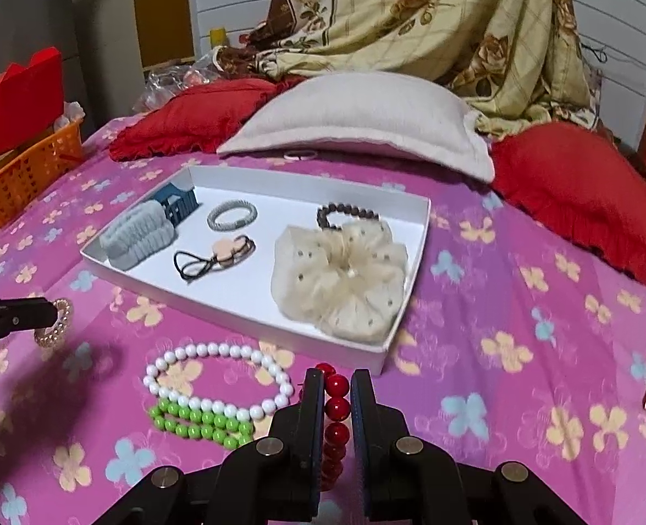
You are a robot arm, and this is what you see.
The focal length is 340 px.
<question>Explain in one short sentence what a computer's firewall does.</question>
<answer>It filters network traffic to block unwanted connections.</answer>
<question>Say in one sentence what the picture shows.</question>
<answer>A black gripper holds red beads near a white box of hair accessories, with more beaded bracelets lying on a floral sheet.</answer>
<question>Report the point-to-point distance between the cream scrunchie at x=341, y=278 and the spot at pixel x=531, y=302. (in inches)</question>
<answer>6.9 inches</answer>
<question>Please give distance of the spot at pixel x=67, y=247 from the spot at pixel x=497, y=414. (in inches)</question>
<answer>20.8 inches</answer>
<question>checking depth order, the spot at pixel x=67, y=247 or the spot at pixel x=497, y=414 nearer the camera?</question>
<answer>the spot at pixel x=497, y=414</answer>
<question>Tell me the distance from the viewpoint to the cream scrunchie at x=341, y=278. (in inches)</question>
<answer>10.3 inches</answer>
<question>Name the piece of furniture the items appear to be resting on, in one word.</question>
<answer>Bed</answer>
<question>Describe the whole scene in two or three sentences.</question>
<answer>A shallow white box holding hair accessories, including a cream scrunchie and a dark beaded bracelet, sits on a purple and pink floral sheet. White, green and red beaded bracelets are in front of it, the red one between the black gripper's jaws. Red and white pillows lie behind the box, and an orange basket is at the left.</answer>
